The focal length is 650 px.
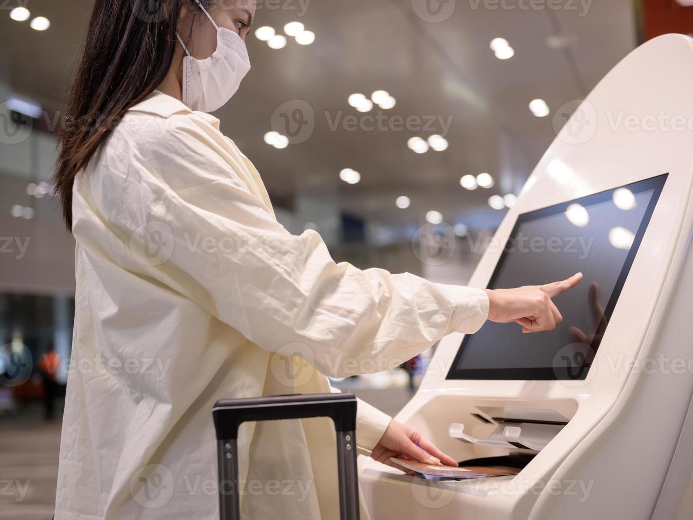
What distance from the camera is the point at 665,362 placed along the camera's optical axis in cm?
108

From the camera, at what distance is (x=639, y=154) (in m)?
1.34

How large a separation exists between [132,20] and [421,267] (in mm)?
14356

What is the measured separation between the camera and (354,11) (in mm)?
5031

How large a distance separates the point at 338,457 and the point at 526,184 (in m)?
1.14

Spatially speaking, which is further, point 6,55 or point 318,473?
point 6,55

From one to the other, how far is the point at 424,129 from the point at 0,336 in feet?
46.6

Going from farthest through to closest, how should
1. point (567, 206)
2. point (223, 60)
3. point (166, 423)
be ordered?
point (567, 206), point (223, 60), point (166, 423)

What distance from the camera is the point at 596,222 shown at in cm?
139

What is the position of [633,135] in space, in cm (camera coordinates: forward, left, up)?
(139, -60, 26)

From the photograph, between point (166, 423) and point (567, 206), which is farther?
point (567, 206)

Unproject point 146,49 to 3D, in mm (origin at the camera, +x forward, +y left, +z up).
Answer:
(1059, 326, 343)

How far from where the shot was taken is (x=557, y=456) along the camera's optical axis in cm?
99

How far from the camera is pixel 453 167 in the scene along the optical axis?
9.38m

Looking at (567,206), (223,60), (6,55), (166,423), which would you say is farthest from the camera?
(6,55)

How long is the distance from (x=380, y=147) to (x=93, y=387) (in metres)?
7.52

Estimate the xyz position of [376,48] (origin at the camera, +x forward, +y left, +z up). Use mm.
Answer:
(5684, -256, 1832)

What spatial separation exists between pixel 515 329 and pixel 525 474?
51 centimetres

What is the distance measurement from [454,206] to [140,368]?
1123cm

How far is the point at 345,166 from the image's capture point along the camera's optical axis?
9159 mm

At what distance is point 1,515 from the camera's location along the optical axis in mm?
4931

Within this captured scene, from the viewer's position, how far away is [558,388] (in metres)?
1.20

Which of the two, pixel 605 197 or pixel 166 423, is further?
pixel 605 197
